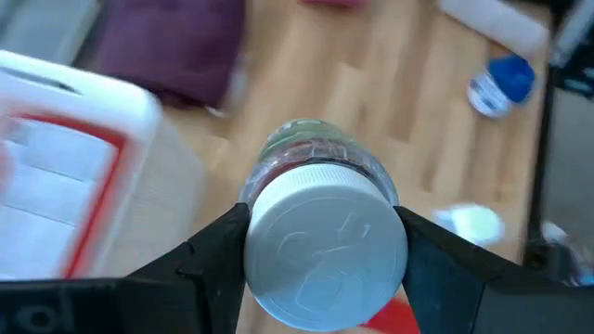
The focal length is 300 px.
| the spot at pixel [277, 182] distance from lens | 4 in |
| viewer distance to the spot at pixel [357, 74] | 19 in |
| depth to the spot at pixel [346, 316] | 4 in |
